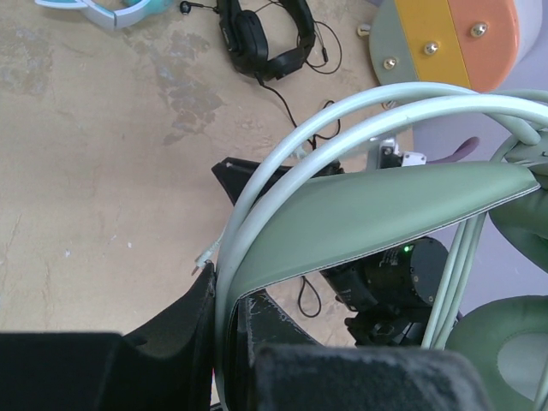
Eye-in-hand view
1. Tell which is farther away: the headband located at (384, 214) or the small black headphones located at (251, 43).
small black headphones
2. Depth reading at the point at (372, 196)? Report lengths in inches.
4.8
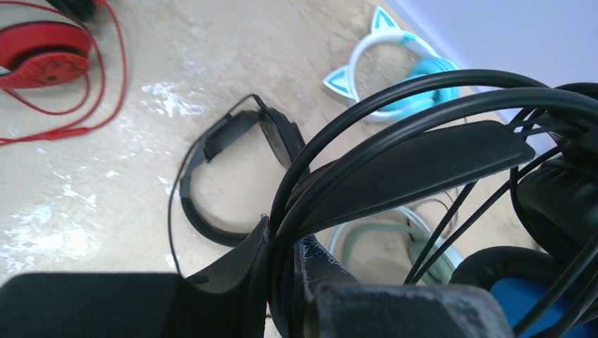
3. Tell which is farther away: the small all-black headset located at (218, 176) or the red headset located at (42, 53).
small all-black headset
4. Depth reading at the point at (266, 155)? Report lengths in inches.
17.5
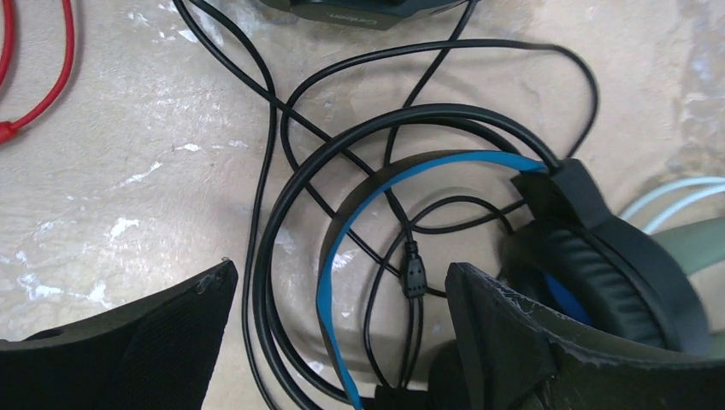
5. Tell which is farther away: the black headphones located at (598, 248) or the point at (459, 204).
point at (459, 204)
6. Depth reading at the point at (488, 251)? Report lengths in inches.
9.5
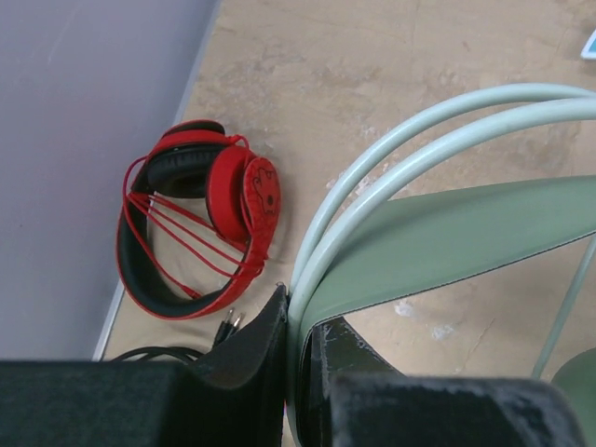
7. Tell which is farther away: the point at (57, 273) or the mint-green headphones located at (479, 223).
point at (57, 273)
8. Depth reading at the point at (556, 337)? Report lengths in inches.
12.0
